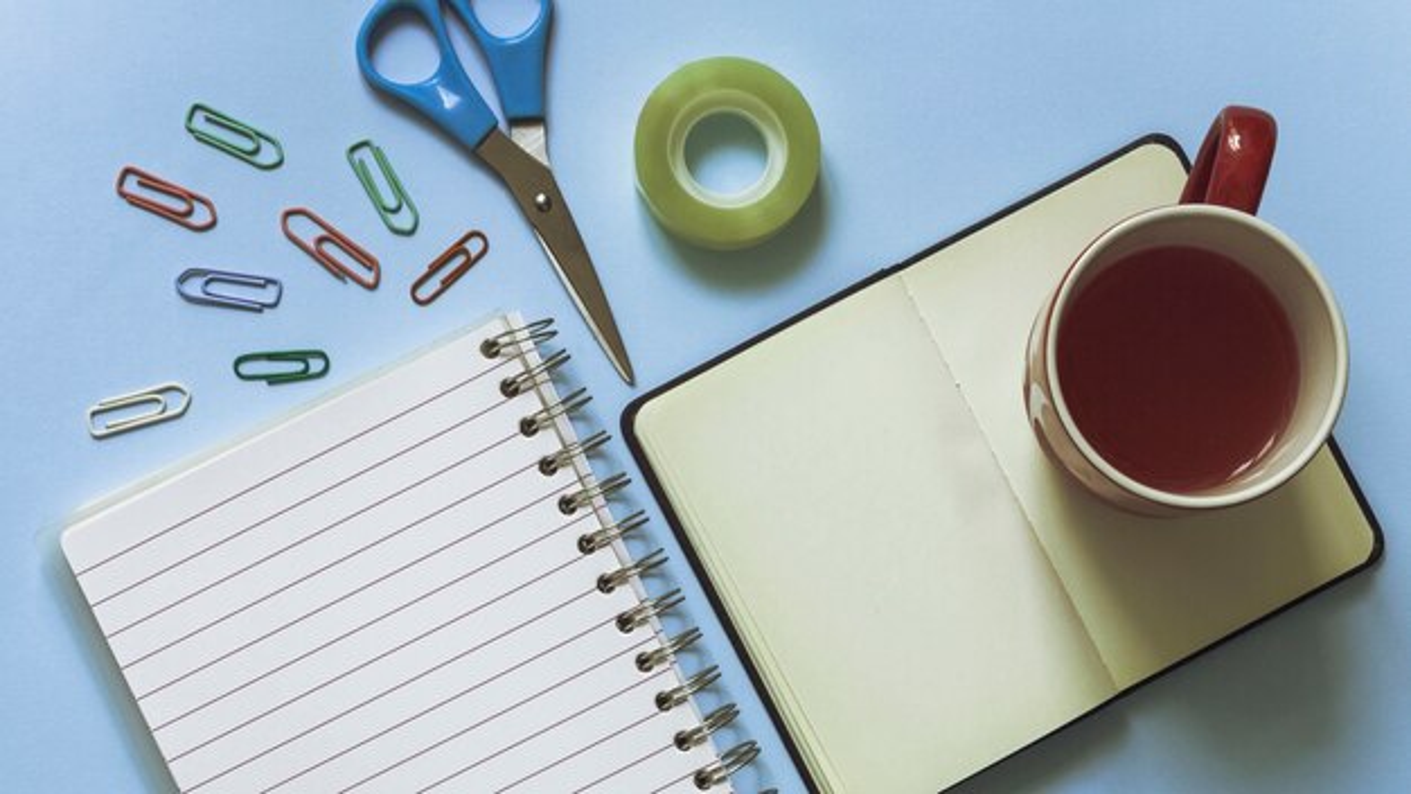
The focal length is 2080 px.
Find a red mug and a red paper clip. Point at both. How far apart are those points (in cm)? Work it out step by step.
Red mug: pixel (1191, 346), depth ≈ 55.9 cm
Red paper clip: pixel (339, 244), depth ≈ 61.5 cm
Gap in the image plane ≈ 24.1 cm
Depth gap = 61.5 - 55.9 = 5.6 cm
Straight-line distance = √(gap in the image plane² + depth gap²) = √(24.1² + 5.6²) = 24.7 cm
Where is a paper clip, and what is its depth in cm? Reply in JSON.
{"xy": [228, 298], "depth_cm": 61.5}
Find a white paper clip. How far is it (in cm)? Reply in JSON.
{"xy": [140, 418], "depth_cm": 61.4}
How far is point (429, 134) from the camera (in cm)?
61.7
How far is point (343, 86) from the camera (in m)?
0.62
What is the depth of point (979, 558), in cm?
59.9
